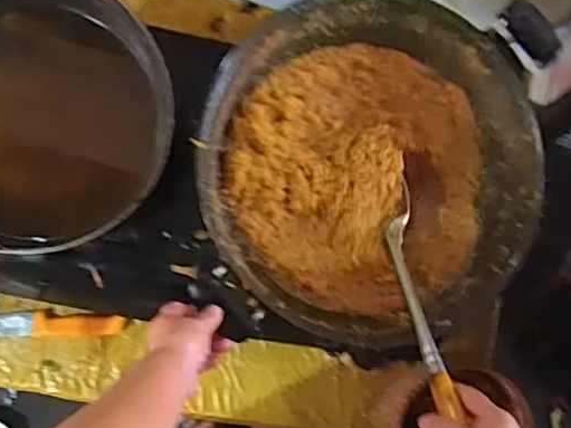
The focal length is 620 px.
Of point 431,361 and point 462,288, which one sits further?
point 462,288

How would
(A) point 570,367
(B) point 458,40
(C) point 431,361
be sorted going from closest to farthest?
(C) point 431,361, (B) point 458,40, (A) point 570,367

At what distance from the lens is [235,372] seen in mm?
901

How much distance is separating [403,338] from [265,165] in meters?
0.260

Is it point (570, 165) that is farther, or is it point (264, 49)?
point (570, 165)

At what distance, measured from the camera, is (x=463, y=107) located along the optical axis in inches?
31.87

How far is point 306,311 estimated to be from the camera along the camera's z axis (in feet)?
2.430

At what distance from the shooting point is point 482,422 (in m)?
0.535

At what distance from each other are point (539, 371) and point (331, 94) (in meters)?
0.699

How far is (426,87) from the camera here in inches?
31.62

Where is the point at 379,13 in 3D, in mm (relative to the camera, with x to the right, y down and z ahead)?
(110, -231, 762)

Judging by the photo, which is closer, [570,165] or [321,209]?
[321,209]

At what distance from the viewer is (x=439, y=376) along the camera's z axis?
0.590m

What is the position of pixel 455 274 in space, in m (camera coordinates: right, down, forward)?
(0.213, 0.077, 0.780)

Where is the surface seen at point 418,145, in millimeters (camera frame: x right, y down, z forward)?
(168, -84, 805)

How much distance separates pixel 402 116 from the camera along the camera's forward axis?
783mm

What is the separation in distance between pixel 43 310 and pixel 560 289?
868 mm

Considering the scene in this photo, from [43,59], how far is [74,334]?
368mm

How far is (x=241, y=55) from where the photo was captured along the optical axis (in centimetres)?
71.8

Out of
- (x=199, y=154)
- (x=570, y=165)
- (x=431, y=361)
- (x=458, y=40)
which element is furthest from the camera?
(x=570, y=165)

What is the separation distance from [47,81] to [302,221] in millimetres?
347

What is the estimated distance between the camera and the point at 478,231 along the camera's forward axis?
785 millimetres

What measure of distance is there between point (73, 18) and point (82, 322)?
1.304 feet
